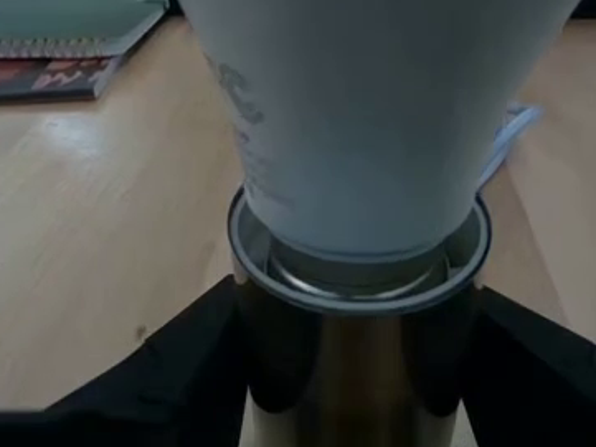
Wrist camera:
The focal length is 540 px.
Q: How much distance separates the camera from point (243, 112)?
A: around 64 millimetres
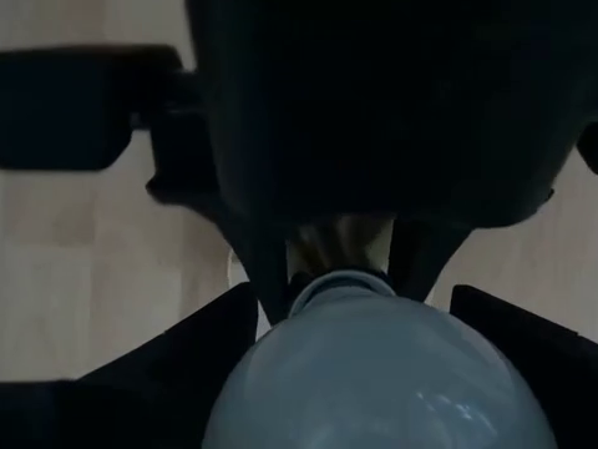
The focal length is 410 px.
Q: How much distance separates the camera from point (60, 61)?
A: around 86 millimetres
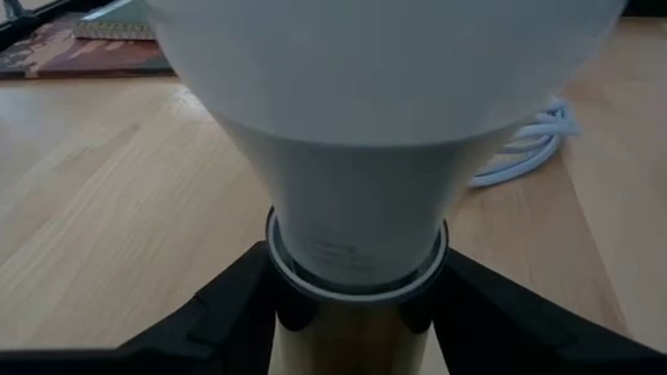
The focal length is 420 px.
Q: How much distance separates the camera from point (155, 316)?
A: around 160 millimetres
